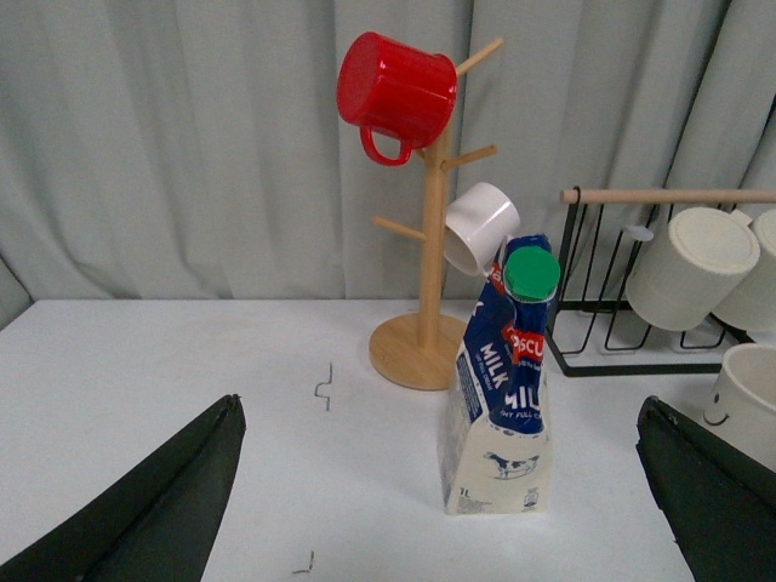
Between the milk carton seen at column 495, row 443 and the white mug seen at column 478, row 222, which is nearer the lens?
milk carton
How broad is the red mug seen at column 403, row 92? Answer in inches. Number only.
3.5
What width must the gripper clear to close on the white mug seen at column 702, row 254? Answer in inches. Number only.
3.0
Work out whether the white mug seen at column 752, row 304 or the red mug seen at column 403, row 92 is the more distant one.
white mug
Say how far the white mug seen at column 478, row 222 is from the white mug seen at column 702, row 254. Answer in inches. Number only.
7.5
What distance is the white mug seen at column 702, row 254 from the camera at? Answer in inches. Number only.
16.0
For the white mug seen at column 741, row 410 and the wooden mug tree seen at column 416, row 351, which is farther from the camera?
wooden mug tree
